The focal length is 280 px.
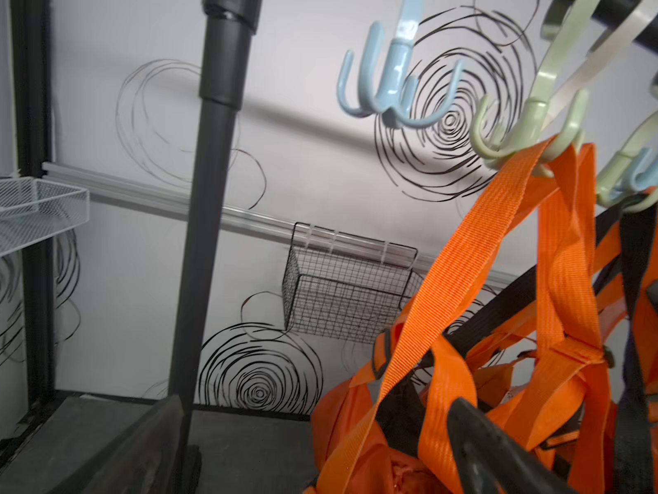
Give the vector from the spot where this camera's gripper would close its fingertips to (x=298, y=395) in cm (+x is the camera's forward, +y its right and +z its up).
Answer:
(58.2, -7.2, -29.4)

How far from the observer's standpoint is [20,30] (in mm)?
359

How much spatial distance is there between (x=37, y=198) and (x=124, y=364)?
35.6 cm

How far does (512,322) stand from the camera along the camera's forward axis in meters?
0.327

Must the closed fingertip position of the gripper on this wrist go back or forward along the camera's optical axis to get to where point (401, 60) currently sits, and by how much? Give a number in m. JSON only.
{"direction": "forward", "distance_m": 0.087}

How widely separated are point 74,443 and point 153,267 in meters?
0.306

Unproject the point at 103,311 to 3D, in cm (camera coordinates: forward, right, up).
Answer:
(53.6, -46.3, -12.3)

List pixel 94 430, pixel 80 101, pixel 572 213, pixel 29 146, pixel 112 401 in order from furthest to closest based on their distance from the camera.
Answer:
1. pixel 112 401
2. pixel 94 430
3. pixel 80 101
4. pixel 29 146
5. pixel 572 213

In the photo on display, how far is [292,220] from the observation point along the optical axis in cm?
55.0

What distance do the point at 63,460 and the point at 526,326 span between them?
0.712 m

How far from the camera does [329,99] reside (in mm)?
494

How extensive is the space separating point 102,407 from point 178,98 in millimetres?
572

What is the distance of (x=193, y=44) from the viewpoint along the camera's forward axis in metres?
0.433

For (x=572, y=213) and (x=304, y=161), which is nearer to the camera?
(x=572, y=213)

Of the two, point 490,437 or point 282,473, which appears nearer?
point 490,437

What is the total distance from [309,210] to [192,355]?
1.225 ft

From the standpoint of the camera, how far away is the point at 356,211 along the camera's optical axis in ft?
1.864

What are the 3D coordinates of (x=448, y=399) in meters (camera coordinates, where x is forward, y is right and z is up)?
(0.235, 0.099, -0.119)

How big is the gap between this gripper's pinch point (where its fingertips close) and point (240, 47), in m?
0.183

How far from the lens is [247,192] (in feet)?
1.708

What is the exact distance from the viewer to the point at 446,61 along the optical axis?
50.9cm

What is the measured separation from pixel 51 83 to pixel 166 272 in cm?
33.2

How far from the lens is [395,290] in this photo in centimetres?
62.3

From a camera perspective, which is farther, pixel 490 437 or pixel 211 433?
pixel 211 433

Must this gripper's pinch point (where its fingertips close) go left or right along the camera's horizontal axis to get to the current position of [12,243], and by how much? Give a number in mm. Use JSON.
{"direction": "left", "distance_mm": 371}

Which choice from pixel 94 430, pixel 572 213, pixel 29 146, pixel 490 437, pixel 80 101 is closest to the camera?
pixel 490 437

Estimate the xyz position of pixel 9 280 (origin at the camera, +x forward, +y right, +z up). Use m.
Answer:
(0.422, -0.528, -0.052)
